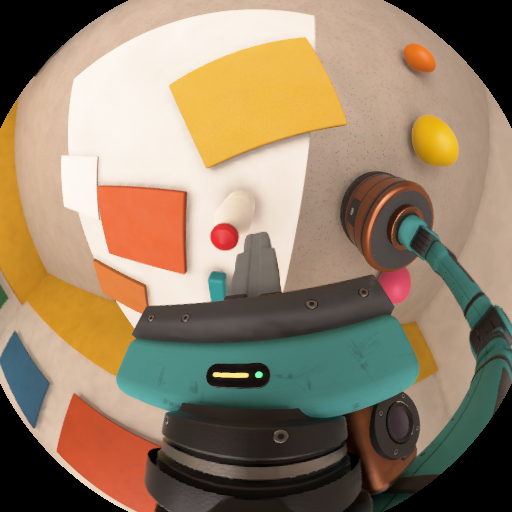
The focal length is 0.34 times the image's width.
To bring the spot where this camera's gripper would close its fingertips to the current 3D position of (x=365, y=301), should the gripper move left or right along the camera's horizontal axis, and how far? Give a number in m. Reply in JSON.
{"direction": "right", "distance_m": 0.036}

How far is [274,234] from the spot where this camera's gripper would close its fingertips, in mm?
279

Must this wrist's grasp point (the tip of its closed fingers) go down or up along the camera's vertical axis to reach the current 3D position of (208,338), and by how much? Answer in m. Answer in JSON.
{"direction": "down", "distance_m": 0.041}

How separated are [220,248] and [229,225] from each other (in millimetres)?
35

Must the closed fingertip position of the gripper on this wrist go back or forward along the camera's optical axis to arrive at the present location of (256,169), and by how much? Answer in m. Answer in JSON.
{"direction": "forward", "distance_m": 0.188}

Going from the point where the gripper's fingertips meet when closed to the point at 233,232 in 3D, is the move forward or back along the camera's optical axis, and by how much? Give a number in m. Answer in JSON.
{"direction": "forward", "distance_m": 0.082}

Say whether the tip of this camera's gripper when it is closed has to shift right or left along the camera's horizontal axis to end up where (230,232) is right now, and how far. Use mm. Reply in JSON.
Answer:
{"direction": "left", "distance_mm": 37}

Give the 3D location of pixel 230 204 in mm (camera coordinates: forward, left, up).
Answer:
(279, 43, 87)

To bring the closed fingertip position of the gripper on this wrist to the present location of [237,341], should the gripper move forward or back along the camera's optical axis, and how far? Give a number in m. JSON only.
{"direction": "back", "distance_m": 0.099}

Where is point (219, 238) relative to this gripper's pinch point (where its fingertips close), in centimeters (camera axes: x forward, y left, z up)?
(7.8, 5.2, 1.2)

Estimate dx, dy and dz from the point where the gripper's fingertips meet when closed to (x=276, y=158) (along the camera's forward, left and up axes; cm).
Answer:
(17.2, -4.1, 19.5)

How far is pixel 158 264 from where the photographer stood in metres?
0.475

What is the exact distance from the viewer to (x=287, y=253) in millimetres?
453

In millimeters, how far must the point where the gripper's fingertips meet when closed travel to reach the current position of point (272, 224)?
269

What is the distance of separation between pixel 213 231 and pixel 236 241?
0.035 m

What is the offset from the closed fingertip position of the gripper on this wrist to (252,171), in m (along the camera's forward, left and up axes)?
(0.191, 0.010, 0.171)

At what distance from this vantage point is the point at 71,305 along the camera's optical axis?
1.676 m

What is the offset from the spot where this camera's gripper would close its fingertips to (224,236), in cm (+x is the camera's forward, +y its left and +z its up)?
(7.8, 4.5, 1.5)

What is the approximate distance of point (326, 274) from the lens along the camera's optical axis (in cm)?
146.3

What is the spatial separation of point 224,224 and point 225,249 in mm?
36
